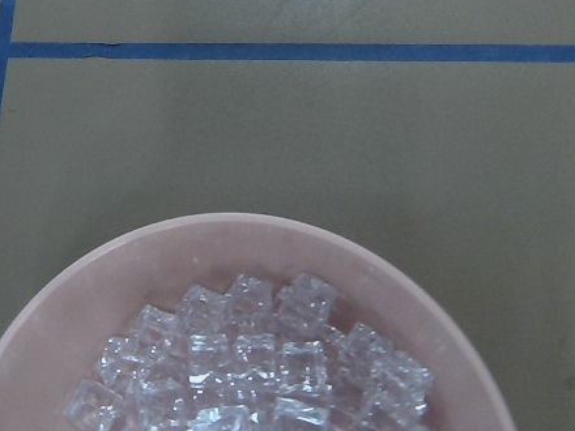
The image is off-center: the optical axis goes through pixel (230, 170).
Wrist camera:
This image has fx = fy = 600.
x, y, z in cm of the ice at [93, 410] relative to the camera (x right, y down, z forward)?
(-6.3, 11.0, 27.7)
